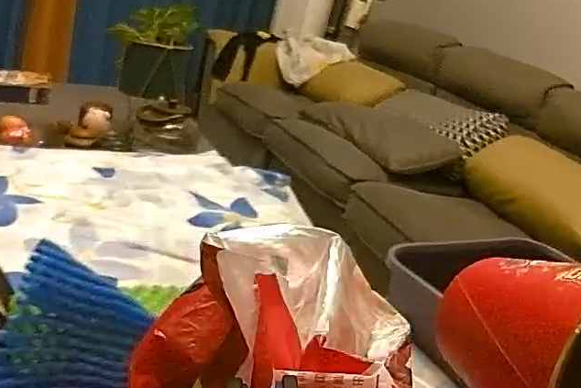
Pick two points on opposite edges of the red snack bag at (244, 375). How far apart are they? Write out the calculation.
Actual size ≈ 7.8 cm
Edges: (128, 375), (410, 375)
Size in the image = 410 - 128 = 282 px
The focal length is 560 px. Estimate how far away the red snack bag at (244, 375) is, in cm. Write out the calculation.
Distance from the camera = focal length * actual size / size in the image = 560 * 7.8 / 282 = 15.5 cm
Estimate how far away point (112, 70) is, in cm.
314.3
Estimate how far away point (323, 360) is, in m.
0.136
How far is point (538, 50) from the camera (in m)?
2.121
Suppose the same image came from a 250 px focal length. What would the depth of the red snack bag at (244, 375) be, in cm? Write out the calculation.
Distance from the camera = focal length * actual size / size in the image = 250 * 7.8 / 282 = 6.9 cm
